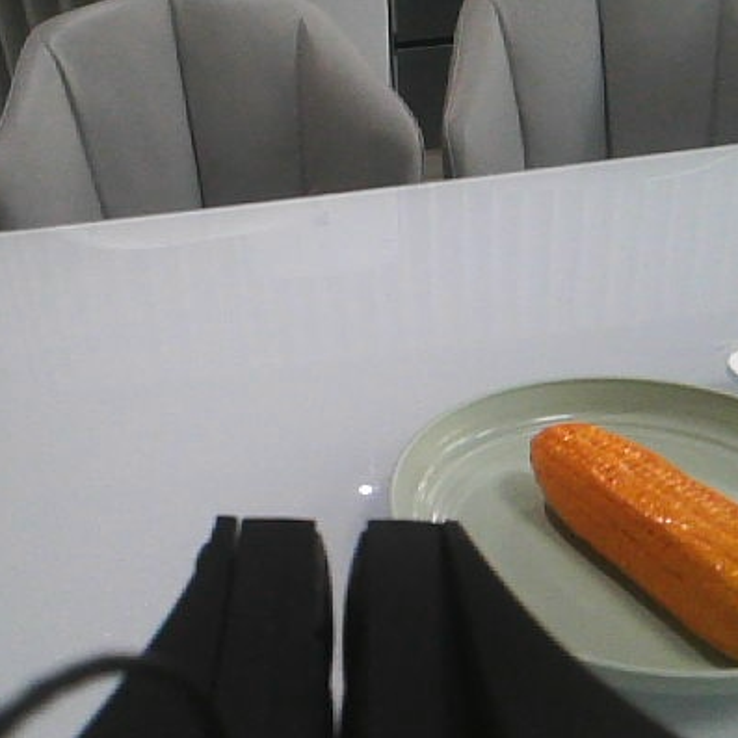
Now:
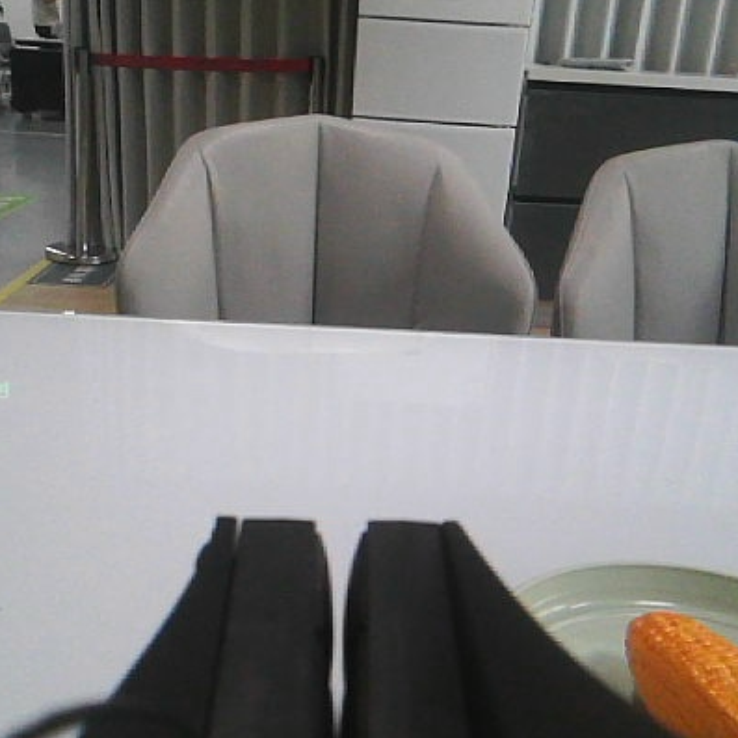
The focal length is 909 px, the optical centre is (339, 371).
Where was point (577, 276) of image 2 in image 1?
[460, 113]
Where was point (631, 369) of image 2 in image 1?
[521, 197]
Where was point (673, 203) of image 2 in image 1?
[546, 21]
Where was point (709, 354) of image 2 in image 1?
[599, 171]
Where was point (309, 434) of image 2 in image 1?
[207, 318]
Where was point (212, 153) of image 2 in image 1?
[60, 43]
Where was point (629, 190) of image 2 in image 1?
[498, 17]
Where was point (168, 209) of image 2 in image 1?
[24, 110]
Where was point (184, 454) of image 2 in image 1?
[81, 361]
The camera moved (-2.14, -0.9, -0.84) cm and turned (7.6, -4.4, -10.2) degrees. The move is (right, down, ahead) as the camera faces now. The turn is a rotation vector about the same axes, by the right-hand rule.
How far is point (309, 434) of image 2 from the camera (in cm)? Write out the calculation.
Match in image 1: (207, 318)
Lens distortion: small
Corrected for the turn = (207, 318) rotated by (-7.6, 4.4, 10.2) degrees = (278, 422)
Parallax in x = 278 - 309 = -31 px
Pixels from centre = 278 - 339 = -61 px
Depth = (focal length * move right - pixels from centre * move ahead) / parallax = (909 * (-2.14) - (-61) * (-0.84)) / (-31) = (-1945.26 - 51.24) / (-31) = -1996.5 / (-31) = 64.4 cm
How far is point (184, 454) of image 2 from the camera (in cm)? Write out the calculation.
Match in image 1: (81, 361)
Lens distortion: small
Corrected for the turn = (81, 361) rotated by (-7.6, 4.4, 10.2) degrees = (149, 442)
Parallax in x = 149 - 184 = -35 px
Pixels from centre = 149 - 339 = -190 px
Depth = (focal length * move right - pixels from centre * move ahead) / parallax = (909 * (-2.14) - (-190) * (-0.84)) / (-35) = (-1945.26 - 159.6) / (-35) = -2104.86 / (-35) = 60.1 cm
